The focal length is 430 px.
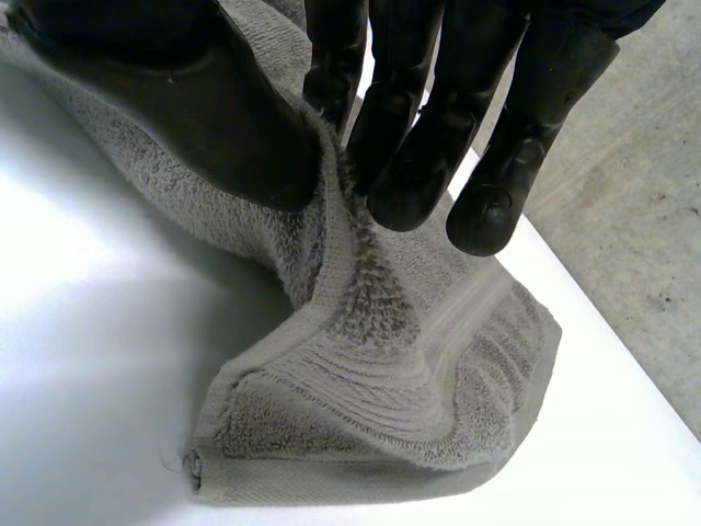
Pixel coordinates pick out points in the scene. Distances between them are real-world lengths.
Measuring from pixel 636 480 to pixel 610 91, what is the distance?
0.502 metres

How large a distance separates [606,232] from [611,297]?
0.302ft

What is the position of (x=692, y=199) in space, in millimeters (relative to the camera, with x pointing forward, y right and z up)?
(545, 442, 76)

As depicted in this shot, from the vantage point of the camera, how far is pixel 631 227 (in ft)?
1.933

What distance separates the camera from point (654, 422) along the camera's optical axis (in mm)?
503

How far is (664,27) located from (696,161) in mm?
186

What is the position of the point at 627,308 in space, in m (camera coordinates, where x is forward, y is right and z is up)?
(0.592, 0.388, -0.068)

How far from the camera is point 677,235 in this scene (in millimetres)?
555

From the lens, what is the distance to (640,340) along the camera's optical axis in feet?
1.907

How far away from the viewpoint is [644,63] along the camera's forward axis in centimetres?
58.2

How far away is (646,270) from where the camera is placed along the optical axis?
577 mm

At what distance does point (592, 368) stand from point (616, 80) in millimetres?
406

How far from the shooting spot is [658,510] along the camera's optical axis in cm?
40.1

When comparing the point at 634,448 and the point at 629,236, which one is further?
the point at 629,236

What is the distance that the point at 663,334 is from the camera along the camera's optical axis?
56.5 centimetres

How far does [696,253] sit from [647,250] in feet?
0.167

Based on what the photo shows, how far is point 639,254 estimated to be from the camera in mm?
583

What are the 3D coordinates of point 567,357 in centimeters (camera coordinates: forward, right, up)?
(48.0, 24.8, -11.0)

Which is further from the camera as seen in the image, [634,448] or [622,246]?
[622,246]

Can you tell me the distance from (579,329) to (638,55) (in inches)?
15.22
